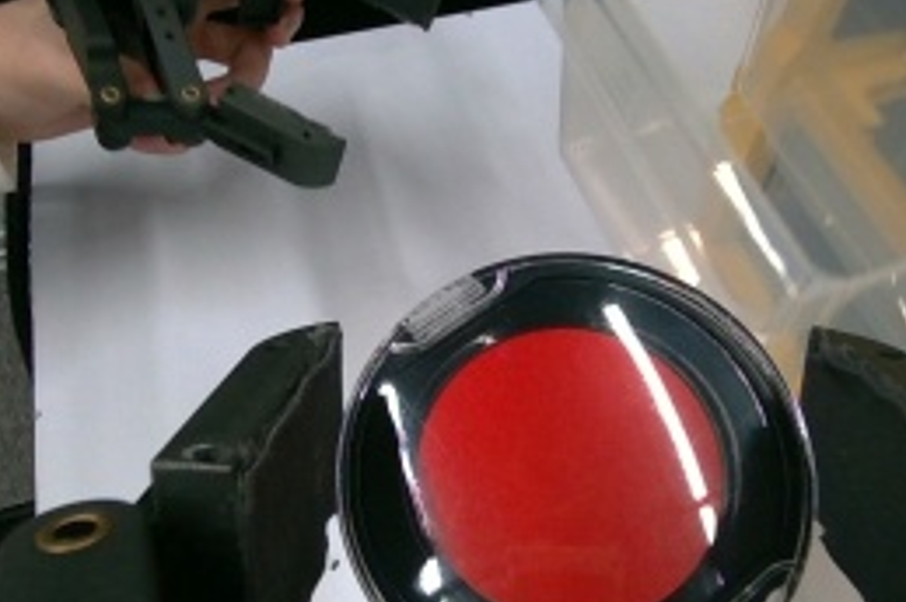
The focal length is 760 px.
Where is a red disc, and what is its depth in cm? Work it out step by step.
Location: (571, 456)
Opposite edges: (421, 477), (722, 477)
Apparent size = 722 - 421 = 301 px
Actual size ≈ 3.2 cm
Distance = focal length × actual size / apparent size = 760 × 3.2 / 301 = 8.1 cm
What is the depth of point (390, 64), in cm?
43.5
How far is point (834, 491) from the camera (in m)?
0.089
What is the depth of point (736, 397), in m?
0.085
